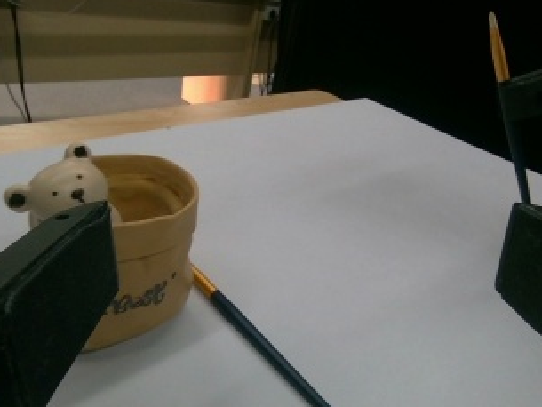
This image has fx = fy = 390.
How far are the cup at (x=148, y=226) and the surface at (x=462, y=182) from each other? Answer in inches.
15.9
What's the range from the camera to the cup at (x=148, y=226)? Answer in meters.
0.165
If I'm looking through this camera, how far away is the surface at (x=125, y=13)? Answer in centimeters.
139.5
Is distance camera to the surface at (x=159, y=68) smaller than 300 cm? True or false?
true
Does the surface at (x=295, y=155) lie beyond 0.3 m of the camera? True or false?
true
